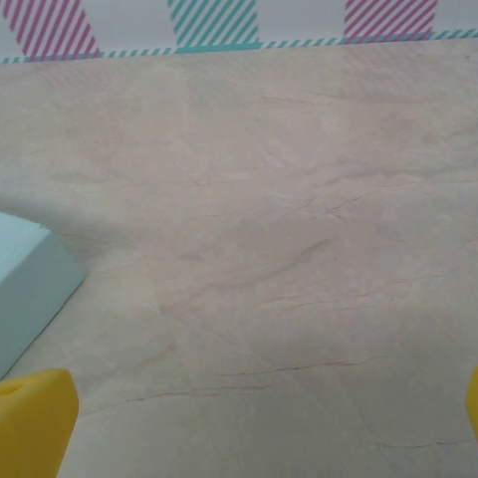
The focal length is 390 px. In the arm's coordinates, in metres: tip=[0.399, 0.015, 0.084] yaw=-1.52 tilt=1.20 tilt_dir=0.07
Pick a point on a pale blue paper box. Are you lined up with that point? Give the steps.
Pale blue paper box: pixel (15, 276)
Where the gripper would land, going straight down: (281, 463)
Error right in the image: about -0.113 m
Error up in the image: about 0.066 m
Image right, in the arm's axes = (cos(yaw), sin(yaw)) = (cos(-1.52), sin(-1.52)) = (0.051, -0.999)
Image up, in the arm's axes = (-sin(yaw), cos(yaw)) = (0.999, 0.051)
Move = error right * image right + error up * image up = -0.113 * (0.051, -0.999) + 0.066 * (0.999, 0.051) = (0.060, 0.116) m
Goal = tip + move = (0.399, 0.015) + (0.060, 0.116) = (0.459, 0.131) m
Length of the move = sqrt(0.060^2 + 0.116^2) = 0.131 m
Lined up (within 0.02 m)? 0.131 >= 0.02, so no
